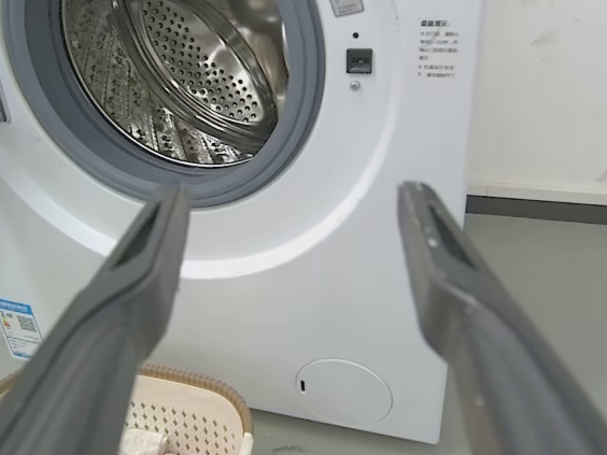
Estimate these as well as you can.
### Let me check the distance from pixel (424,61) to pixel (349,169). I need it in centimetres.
12.9

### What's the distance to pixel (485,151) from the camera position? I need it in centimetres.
104.6

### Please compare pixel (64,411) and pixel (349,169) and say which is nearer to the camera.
pixel (64,411)

